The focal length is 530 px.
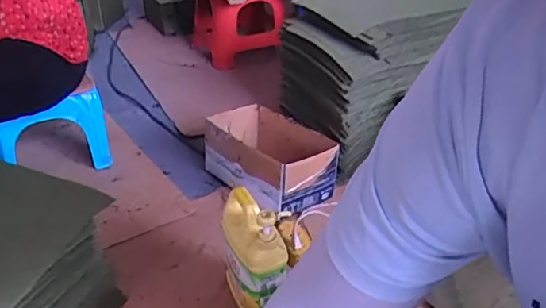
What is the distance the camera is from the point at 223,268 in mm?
1038

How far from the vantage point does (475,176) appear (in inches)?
10.61

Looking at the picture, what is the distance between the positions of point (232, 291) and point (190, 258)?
0.525ft

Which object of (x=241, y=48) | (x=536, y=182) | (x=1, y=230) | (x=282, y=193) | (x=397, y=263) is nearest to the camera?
(x=536, y=182)

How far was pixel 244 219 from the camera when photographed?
0.888 m

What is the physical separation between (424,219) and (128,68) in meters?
1.796

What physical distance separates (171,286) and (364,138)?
0.554m

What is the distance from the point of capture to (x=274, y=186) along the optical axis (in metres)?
1.108

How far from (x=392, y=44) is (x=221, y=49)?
0.849 meters

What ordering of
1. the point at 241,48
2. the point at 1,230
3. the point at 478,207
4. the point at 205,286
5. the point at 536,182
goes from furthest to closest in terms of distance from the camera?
1. the point at 241,48
2. the point at 205,286
3. the point at 1,230
4. the point at 478,207
5. the point at 536,182

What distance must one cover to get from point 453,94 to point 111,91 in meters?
1.576

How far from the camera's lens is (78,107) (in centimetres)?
126.3

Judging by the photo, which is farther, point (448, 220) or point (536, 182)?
point (448, 220)

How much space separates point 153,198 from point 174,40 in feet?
3.384

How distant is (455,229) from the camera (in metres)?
0.296

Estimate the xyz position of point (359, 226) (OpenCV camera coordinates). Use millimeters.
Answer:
(53, 45, 331)

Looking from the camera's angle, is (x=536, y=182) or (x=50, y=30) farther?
(x=50, y=30)

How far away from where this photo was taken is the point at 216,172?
50.73 inches

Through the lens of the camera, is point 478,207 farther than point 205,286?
No

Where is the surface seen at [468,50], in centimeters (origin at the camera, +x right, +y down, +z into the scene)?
(9.6, -5.1, 26.2)

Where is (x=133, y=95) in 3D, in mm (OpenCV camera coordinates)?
(-444, -186, 1702)

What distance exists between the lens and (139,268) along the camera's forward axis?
1037 millimetres

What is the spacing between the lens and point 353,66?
46.03 inches
